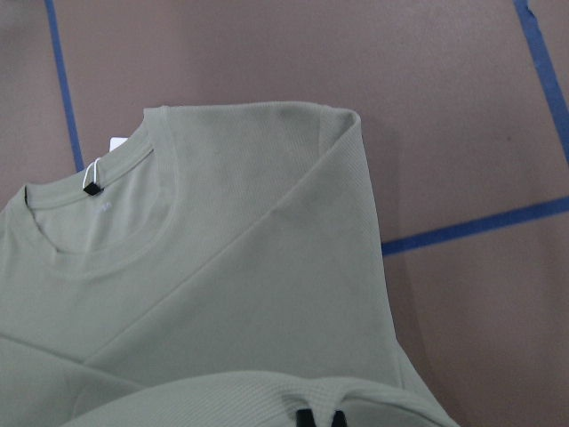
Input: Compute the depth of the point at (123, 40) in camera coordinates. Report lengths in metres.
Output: Around 0.392 m.
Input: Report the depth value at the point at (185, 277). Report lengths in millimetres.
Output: Around 354 mm.
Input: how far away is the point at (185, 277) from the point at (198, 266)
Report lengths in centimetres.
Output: Around 1.6 cm.
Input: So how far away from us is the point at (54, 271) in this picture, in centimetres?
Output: Around 40.0 cm.
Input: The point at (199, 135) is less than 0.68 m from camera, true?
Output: Yep.
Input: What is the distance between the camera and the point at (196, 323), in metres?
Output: Around 0.349 m.
